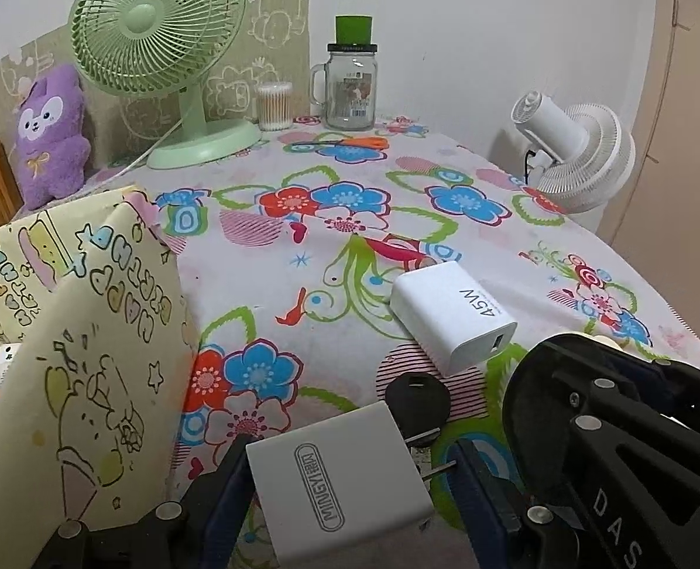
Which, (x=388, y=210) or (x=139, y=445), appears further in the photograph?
(x=388, y=210)

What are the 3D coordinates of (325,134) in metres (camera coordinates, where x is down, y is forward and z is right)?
(-0.222, 0.497, -0.035)

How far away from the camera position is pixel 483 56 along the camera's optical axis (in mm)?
632

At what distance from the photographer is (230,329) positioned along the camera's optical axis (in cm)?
19.7

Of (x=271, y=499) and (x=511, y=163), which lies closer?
(x=271, y=499)

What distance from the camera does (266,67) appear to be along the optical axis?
20.73 inches

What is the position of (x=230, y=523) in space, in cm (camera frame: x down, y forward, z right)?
(5.9, 7.3, -3.1)

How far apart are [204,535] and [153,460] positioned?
67 millimetres

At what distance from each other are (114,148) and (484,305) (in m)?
0.622

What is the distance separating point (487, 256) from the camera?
0.258 meters

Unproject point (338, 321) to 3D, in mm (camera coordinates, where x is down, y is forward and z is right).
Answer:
(21, 203, -7)

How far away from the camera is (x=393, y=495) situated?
8.3 centimetres

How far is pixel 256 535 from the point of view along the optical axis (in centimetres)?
11.1

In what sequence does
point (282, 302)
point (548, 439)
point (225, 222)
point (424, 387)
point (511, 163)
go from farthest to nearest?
point (511, 163)
point (225, 222)
point (282, 302)
point (424, 387)
point (548, 439)

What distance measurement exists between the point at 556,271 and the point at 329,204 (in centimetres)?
19.8

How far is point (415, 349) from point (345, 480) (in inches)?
4.31

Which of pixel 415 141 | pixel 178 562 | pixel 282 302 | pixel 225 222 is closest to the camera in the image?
pixel 178 562

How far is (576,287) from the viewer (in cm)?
23.8

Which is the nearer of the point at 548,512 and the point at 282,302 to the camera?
the point at 548,512

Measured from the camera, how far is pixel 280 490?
8.4 cm

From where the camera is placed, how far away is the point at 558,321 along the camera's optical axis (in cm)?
20.4

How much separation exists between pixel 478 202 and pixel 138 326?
311 mm

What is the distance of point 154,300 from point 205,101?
534 millimetres
